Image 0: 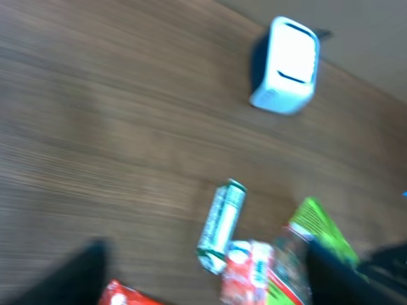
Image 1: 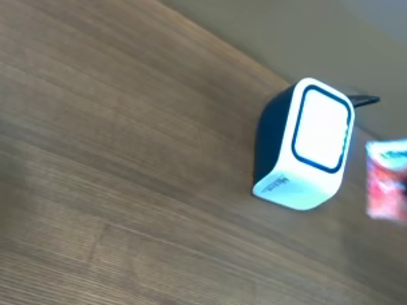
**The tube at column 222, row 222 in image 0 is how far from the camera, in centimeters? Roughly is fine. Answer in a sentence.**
It's roughly 33 cm from the lens.

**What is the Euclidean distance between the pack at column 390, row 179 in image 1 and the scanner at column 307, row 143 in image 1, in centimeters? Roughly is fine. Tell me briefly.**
Roughly 9 cm.

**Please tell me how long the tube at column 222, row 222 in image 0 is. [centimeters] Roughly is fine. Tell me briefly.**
Looks like 11 cm.

